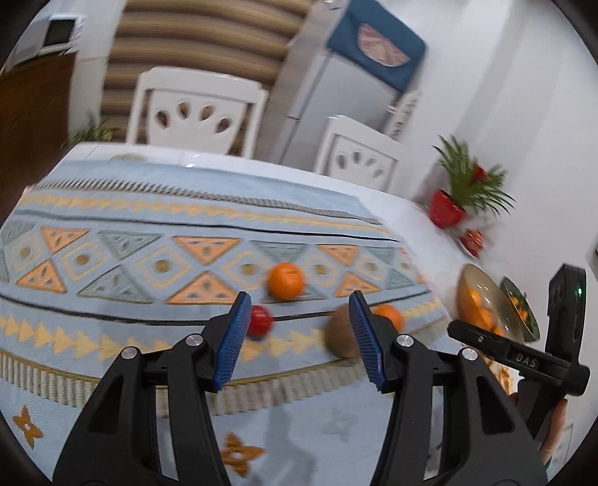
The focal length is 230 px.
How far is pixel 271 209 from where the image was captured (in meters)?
0.36

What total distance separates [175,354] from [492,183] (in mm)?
969

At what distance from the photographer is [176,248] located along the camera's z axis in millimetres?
238

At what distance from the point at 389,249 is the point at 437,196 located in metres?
0.49

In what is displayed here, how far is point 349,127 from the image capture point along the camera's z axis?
648mm

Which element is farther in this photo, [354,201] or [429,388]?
[354,201]

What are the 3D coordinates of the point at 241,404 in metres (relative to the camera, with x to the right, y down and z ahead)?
(-0.048, 0.137, 0.152)

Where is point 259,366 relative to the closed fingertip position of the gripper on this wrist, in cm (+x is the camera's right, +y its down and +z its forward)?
(-3.5, 8.1, 5.5)

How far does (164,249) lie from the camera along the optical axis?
0.23 m

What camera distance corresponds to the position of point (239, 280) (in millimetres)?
247

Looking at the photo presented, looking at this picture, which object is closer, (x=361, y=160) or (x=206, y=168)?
(x=206, y=168)

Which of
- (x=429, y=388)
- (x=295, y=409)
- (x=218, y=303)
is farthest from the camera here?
(x=218, y=303)

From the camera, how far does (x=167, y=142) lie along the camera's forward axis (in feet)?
1.64

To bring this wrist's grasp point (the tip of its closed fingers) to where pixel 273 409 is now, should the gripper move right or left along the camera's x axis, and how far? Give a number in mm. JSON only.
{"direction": "left", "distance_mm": 21}

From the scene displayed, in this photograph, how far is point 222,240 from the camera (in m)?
0.27

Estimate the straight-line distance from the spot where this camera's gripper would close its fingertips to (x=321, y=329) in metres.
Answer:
0.13

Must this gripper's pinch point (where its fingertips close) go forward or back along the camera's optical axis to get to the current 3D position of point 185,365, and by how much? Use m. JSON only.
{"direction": "back", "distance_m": 0.069}

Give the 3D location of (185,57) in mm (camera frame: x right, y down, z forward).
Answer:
(-751, -1209, 1028)

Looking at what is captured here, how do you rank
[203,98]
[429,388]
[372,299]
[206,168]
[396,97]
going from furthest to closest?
[396,97]
[203,98]
[206,168]
[372,299]
[429,388]

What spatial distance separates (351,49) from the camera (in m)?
0.79

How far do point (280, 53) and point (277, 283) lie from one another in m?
1.67

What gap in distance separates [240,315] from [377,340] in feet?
0.20

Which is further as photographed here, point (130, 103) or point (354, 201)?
point (130, 103)

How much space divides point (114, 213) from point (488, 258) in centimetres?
108.7

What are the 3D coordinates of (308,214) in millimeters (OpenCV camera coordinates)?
(17, -42, 396)

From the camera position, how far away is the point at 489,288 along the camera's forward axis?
17.36 inches

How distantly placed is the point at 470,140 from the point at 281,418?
1.06 meters
